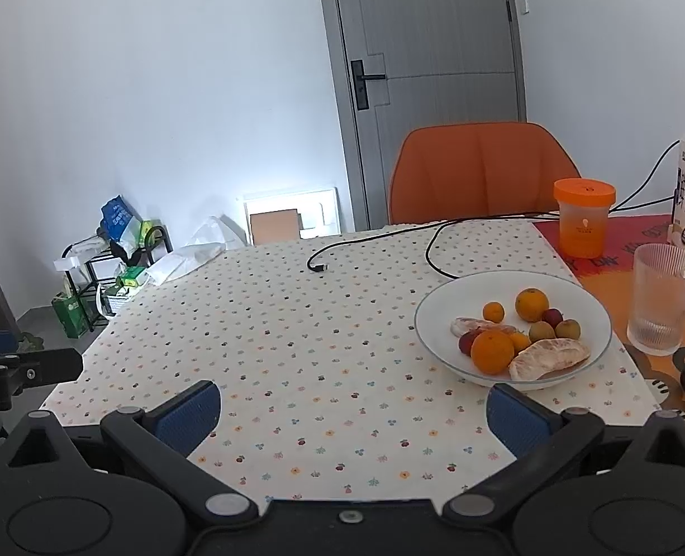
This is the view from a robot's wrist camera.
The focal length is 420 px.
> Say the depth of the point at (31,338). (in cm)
Approximately 205.1 centimetres.
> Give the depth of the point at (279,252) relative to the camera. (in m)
Approximately 0.756 metres.
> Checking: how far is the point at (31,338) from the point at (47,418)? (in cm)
Approximately 275.0 centimetres.
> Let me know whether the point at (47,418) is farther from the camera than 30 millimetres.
Yep.
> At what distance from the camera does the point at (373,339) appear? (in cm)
Approximately 46.1 centimetres.
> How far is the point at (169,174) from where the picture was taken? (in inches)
Approximately 76.3 inches.
